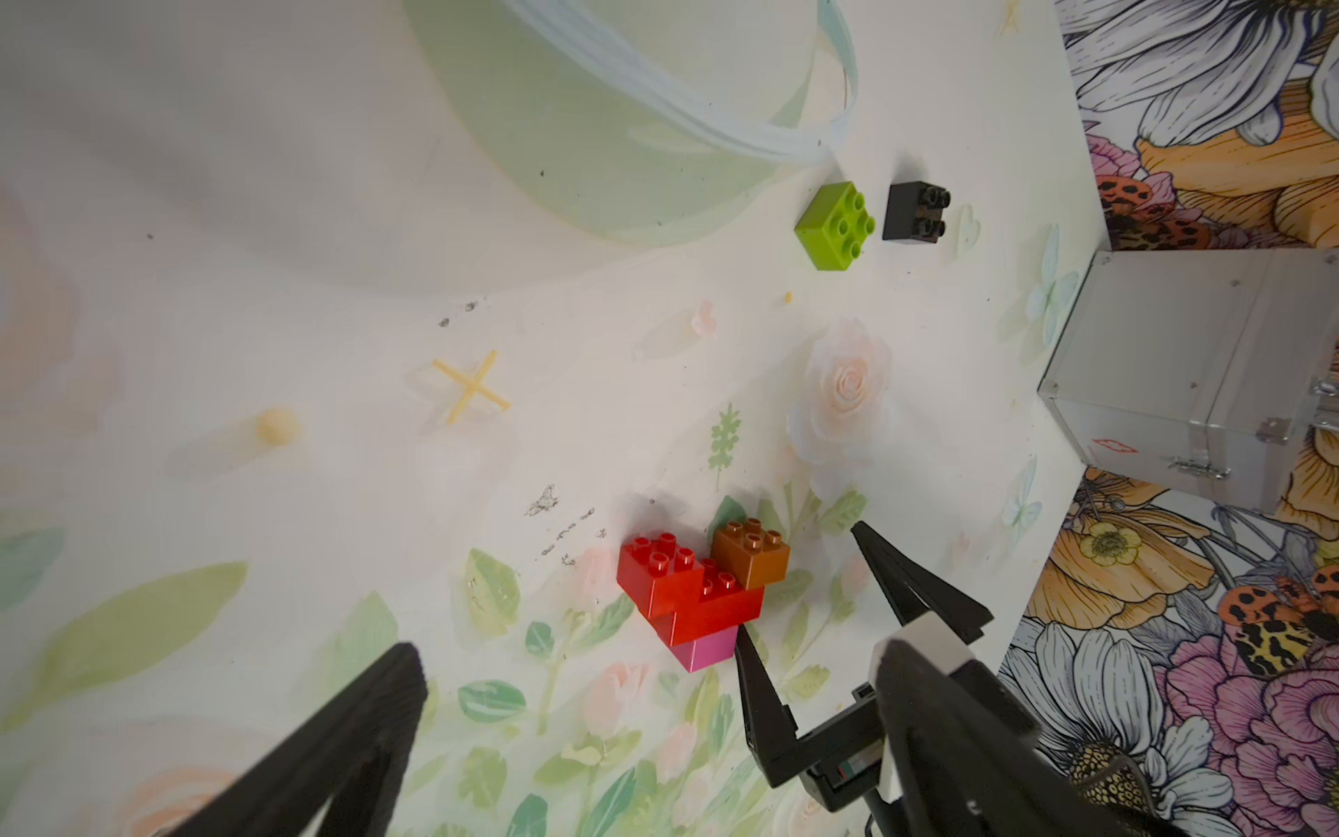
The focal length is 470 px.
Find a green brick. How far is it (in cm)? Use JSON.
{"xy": [834, 228], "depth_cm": 25.1}
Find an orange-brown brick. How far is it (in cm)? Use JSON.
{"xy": [750, 553], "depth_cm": 25.6}
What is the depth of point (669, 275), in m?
0.23
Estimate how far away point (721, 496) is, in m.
0.28
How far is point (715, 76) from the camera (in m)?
0.22
